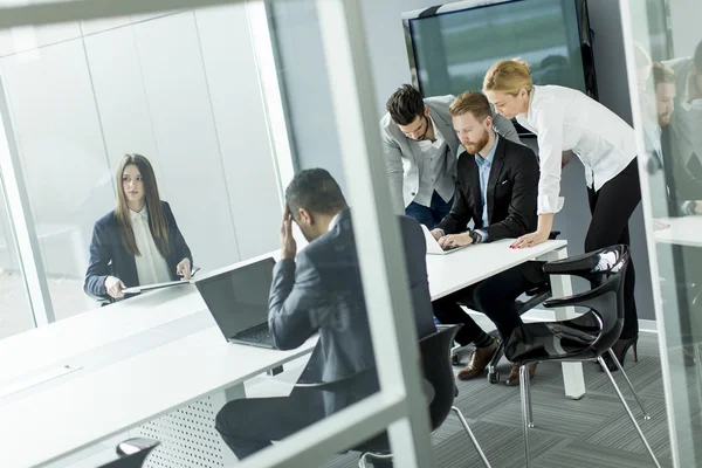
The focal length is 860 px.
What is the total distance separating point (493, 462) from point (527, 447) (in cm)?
23

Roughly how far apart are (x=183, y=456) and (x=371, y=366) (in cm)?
37

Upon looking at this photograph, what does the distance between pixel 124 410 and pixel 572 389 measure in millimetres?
2929

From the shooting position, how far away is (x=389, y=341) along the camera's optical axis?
157 cm

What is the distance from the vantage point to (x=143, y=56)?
1.45m

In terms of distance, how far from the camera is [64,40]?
134cm

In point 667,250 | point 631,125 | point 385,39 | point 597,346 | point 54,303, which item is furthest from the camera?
point 385,39

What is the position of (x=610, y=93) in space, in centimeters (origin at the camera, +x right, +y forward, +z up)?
(140, 467, 76)

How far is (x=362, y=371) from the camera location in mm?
1561

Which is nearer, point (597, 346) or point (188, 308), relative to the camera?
point (188, 308)

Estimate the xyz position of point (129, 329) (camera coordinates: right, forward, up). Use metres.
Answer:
(-0.42, 1.64, -0.18)

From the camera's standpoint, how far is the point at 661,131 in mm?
2381

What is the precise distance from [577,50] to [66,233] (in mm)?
3720

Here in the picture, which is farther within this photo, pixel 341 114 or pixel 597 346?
pixel 597 346

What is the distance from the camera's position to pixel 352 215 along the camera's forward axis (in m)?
1.55

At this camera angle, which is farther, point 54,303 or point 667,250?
point 667,250

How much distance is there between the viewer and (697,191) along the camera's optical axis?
7.85ft

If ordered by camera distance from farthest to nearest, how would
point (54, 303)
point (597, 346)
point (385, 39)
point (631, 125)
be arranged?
point (385, 39) → point (631, 125) → point (597, 346) → point (54, 303)

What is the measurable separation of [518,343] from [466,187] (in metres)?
1.27

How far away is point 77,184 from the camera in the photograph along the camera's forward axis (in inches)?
56.0

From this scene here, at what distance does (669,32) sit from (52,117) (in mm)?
1680

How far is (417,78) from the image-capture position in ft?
17.9

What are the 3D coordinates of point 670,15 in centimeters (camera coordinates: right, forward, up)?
(86, 232, 59)
